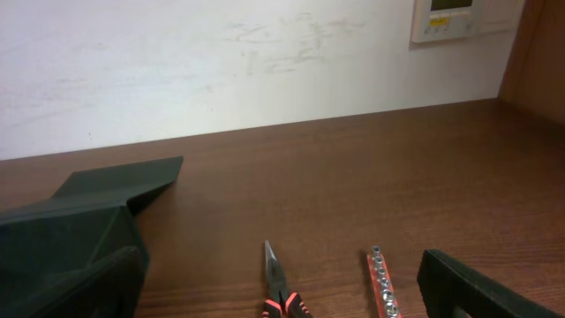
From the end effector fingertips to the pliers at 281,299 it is 20 cm.
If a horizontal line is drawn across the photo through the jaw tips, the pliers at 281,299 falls below it.
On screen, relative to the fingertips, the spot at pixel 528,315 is lower.
